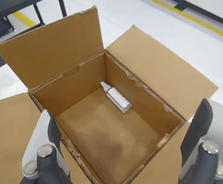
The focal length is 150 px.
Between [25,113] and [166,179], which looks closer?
[166,179]

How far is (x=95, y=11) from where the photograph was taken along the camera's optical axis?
1.179 ft

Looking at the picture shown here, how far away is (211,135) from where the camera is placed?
7.4 cm

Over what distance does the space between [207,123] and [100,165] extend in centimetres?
39.6

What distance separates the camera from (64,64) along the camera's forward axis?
388 mm

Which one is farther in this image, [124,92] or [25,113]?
[124,92]

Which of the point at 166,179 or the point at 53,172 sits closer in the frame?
the point at 53,172

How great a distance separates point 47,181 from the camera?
2.79 inches

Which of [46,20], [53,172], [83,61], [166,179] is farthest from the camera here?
[46,20]

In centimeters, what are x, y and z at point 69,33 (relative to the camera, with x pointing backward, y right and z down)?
(-35.1, -9.6, -13.3)

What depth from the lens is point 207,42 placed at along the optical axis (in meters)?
1.657

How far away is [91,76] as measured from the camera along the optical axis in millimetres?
480

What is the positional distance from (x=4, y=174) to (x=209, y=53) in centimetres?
191.9

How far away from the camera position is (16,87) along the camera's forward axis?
0.576m

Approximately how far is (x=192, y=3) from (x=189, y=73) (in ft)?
7.188

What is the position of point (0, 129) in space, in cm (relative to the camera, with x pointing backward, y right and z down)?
(-28.9, -20.1, 6.9)

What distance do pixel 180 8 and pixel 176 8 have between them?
0.194 ft

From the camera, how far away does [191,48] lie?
1.583m

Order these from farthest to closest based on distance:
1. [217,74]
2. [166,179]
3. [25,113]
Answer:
1. [217,74]
2. [25,113]
3. [166,179]

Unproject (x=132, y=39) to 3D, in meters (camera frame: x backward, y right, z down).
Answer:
(-0.431, 0.061, -0.153)

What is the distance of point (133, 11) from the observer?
192.1 centimetres

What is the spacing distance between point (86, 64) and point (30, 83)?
5.73 inches

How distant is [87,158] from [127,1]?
2221mm
